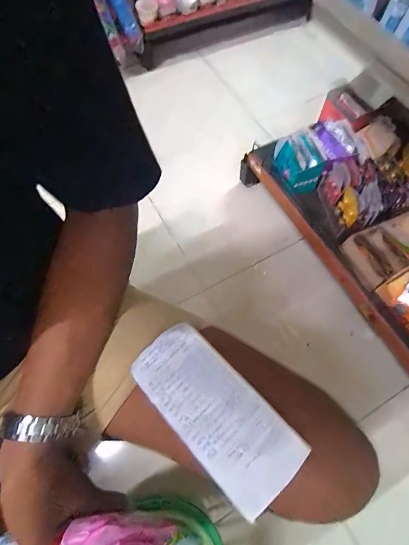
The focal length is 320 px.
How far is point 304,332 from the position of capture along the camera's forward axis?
87.5 centimetres

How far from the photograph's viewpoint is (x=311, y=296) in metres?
0.90

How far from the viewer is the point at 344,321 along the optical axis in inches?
33.80

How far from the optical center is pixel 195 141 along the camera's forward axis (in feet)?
4.35

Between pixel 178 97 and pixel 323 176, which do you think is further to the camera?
pixel 178 97

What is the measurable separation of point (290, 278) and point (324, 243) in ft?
0.55

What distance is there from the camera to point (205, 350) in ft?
0.98

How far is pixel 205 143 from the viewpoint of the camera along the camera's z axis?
1302mm

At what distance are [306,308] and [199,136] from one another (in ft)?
2.76

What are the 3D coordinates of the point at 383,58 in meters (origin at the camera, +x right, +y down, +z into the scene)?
(0.326, -0.382, 0.566)

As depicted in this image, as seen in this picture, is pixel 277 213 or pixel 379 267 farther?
pixel 277 213

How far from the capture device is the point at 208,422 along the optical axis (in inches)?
10.59

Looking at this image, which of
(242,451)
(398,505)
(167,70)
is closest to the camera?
(242,451)

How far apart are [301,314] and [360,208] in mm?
330

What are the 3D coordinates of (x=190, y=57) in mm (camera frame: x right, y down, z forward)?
(-44, -924, 1428)

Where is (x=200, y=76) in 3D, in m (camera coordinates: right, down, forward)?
(0.000, -0.846, 1.426)

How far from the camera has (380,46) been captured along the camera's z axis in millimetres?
565

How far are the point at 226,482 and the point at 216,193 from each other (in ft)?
3.17

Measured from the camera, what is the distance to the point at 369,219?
0.78 m

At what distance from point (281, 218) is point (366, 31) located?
515mm

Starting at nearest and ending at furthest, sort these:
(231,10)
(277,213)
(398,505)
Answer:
(398,505)
(277,213)
(231,10)

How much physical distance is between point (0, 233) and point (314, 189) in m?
0.75

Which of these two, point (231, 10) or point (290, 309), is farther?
point (231, 10)
